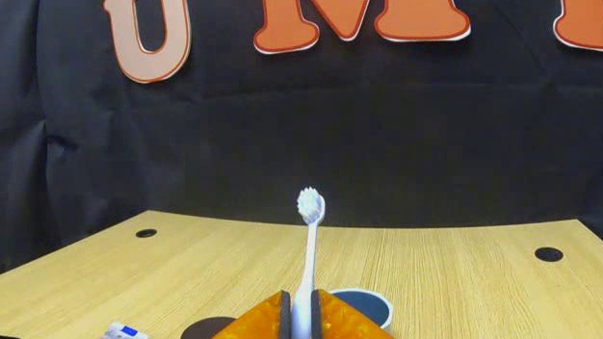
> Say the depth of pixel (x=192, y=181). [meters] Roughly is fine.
Pixel (x=192, y=181) sits 0.74 m from the camera.
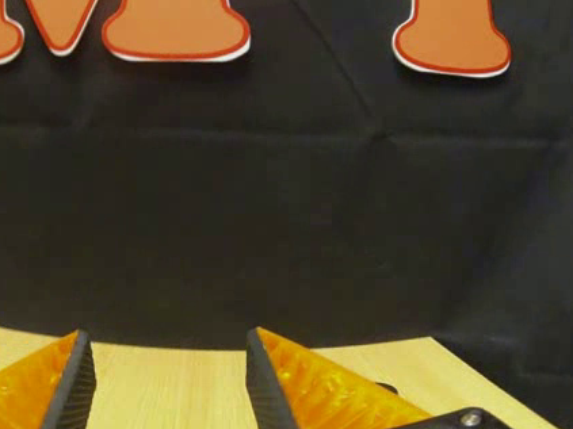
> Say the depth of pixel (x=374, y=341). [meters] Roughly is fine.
Pixel (x=374, y=341) sits 0.54 m from the camera.
